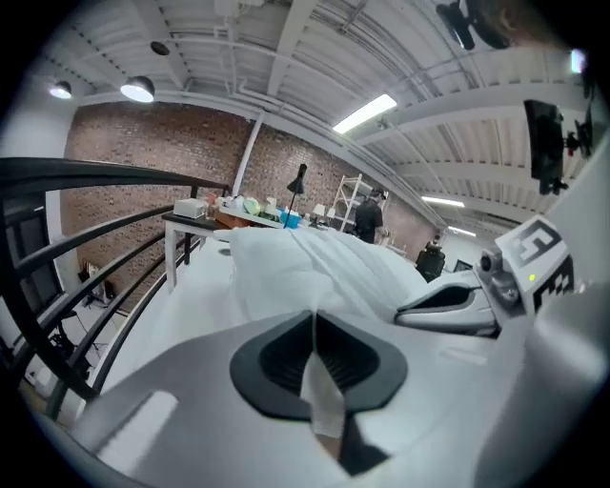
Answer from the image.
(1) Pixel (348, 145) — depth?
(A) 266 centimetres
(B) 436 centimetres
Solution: A
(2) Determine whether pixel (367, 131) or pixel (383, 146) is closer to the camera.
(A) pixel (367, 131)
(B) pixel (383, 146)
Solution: A
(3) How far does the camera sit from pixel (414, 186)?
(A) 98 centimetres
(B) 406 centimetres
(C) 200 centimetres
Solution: B
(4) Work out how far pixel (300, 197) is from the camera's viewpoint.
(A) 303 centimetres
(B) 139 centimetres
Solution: A
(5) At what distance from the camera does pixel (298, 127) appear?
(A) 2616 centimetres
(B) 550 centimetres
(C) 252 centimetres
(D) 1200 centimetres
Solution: C
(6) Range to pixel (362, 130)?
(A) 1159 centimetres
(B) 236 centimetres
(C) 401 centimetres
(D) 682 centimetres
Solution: B
